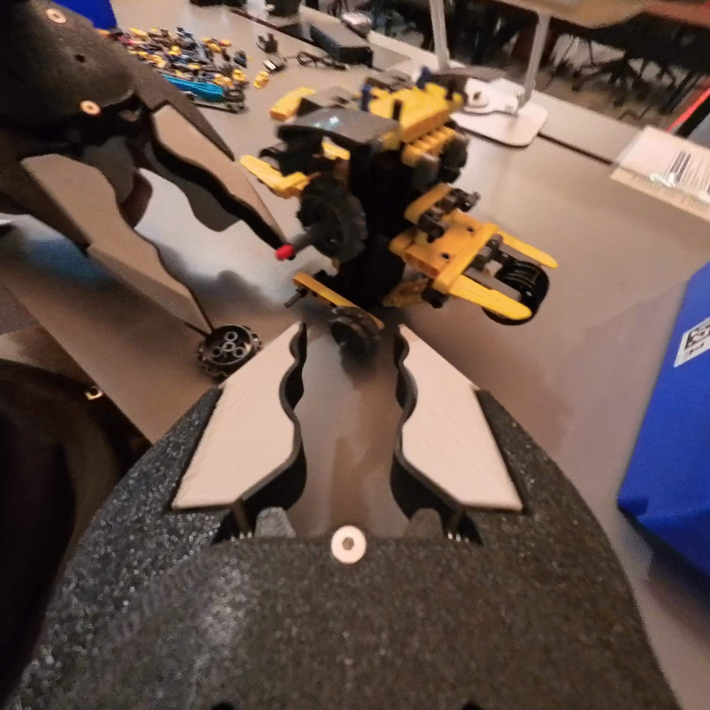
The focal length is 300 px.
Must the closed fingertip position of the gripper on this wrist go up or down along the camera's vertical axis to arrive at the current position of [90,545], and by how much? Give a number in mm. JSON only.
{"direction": "down", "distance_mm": 50}

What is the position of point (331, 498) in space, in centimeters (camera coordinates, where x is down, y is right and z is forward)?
(7.7, -1.3, 15.9)

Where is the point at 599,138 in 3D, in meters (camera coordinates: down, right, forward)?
(-0.319, 0.360, 0.439)

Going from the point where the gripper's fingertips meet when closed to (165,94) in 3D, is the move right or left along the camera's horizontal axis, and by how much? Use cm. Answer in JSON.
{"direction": "left", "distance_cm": 10.6}

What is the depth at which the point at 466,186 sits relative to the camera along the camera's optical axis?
33.7 cm

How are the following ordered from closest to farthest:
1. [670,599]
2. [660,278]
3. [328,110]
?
[328,110], [670,599], [660,278]

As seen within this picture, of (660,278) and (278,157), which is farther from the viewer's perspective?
(660,278)

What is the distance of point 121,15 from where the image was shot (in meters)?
0.52

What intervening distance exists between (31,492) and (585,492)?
0.34 metres

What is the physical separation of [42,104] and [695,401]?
1.169 feet

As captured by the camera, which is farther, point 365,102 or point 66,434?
point 66,434

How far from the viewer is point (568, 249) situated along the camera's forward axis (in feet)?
0.96

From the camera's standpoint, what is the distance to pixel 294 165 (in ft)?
0.45

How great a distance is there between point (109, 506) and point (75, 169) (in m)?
0.16

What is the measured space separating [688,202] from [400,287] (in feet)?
1.43

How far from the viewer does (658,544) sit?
16.2 cm

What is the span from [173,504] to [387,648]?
48mm

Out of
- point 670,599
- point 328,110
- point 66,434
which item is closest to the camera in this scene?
point 328,110

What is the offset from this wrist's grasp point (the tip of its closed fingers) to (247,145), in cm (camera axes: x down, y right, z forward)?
(-22.4, -12.3, 18.6)

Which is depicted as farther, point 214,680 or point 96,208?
point 96,208

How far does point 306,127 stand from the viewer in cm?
11.5

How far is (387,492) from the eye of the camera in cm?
16.3

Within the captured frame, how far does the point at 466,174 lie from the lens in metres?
0.35

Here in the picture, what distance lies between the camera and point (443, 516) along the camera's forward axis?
0.215 feet

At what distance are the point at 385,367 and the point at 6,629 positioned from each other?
246mm

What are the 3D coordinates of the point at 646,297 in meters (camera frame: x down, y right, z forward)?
(-0.052, 0.262, 0.267)

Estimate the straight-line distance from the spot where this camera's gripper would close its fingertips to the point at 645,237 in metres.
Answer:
0.37
